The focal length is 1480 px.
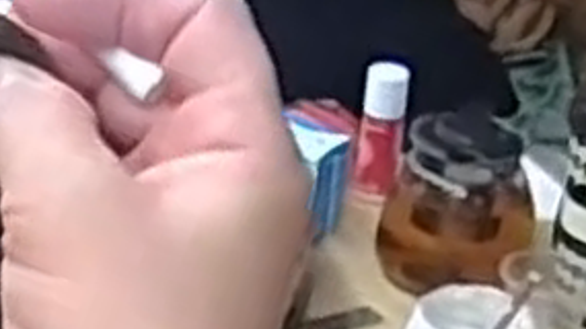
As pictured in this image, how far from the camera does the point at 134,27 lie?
0.310 m

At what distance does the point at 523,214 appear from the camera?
117.8cm

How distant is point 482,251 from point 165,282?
919 mm

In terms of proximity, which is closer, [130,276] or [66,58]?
[130,276]

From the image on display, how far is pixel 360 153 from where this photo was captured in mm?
1289

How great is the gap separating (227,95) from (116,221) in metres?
0.042

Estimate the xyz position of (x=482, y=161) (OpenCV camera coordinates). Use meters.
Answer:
(0.143, -0.002, 1.116)

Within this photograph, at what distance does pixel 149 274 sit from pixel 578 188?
0.822m

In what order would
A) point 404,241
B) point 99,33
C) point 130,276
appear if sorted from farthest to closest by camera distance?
point 404,241
point 99,33
point 130,276

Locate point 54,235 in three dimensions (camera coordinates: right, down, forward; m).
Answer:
(-0.044, 0.013, 0.272)

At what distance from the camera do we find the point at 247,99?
300 mm

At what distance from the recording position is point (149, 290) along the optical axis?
0.882ft

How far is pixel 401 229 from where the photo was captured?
1168 mm

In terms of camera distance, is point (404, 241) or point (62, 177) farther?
point (404, 241)

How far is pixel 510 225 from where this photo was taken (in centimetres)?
117.3

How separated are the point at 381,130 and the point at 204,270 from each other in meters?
1.012

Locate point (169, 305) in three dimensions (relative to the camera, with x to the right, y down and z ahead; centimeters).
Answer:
(-2.2, 2.6, 26.9)

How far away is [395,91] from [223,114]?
0.982 m

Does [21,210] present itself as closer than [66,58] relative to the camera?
Yes

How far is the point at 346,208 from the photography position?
125.8 cm

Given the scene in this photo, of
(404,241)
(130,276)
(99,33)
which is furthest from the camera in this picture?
(404,241)

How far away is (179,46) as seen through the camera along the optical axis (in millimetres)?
308

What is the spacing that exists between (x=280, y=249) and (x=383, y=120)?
99.5 centimetres
